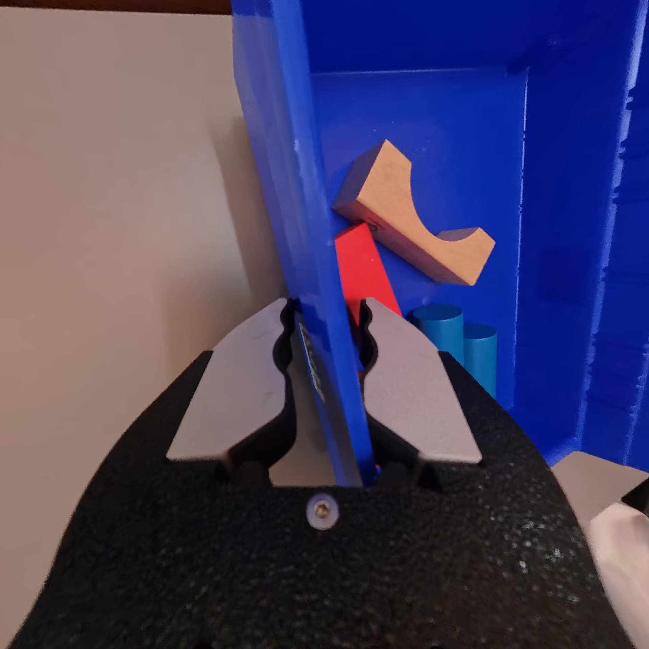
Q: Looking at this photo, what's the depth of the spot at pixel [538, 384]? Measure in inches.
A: 9in or so.
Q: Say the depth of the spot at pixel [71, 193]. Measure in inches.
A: The camera is 5in from the spot at pixel [71, 193].
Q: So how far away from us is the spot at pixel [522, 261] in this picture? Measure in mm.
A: Looks like 209mm.
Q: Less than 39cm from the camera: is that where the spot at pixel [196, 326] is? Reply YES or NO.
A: YES
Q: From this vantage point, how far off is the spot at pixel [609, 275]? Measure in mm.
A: Its depth is about 168mm.
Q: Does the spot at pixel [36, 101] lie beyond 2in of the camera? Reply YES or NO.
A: YES
